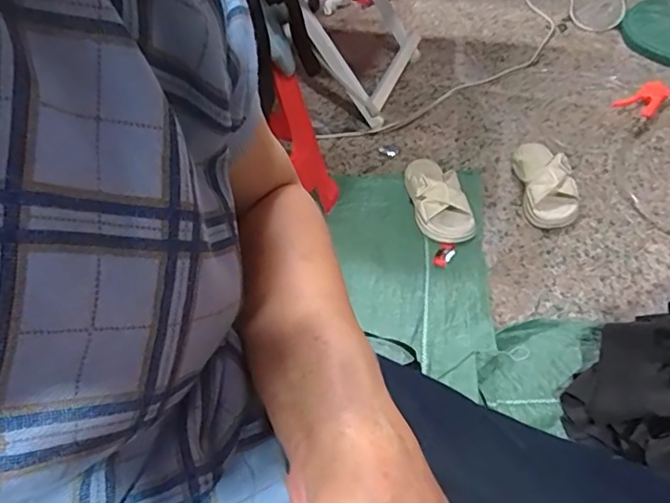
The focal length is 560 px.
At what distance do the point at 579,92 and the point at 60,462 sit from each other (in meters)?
1.401

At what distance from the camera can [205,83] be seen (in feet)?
0.774

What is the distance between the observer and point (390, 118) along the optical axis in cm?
137.2

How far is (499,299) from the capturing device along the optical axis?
3.166ft

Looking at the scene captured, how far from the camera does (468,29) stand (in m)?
1.601

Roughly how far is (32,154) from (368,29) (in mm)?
1640

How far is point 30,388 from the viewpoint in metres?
0.185

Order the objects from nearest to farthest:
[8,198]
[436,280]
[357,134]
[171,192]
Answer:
[8,198] < [171,192] < [436,280] < [357,134]

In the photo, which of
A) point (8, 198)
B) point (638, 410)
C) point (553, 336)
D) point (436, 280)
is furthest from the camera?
point (436, 280)

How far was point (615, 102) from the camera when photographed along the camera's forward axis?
128.3 cm

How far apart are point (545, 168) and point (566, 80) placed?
43.1 centimetres

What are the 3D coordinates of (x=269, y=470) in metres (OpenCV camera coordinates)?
(-0.035, 0.116, 0.296)

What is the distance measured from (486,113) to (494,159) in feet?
0.589

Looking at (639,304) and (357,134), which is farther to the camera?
(357,134)

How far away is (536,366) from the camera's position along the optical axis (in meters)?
0.866

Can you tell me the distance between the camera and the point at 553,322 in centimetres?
91.1

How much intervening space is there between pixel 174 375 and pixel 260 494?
0.334ft

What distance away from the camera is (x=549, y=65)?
1397 mm

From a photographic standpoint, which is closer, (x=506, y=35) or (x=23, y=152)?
(x=23, y=152)

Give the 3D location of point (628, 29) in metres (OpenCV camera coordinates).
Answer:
(0.770, -0.582, 1.465)

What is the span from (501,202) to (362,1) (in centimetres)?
96.7

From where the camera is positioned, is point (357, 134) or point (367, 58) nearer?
point (357, 134)

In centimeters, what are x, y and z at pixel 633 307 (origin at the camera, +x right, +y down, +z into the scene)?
(50.0, 9.4, 93.7)
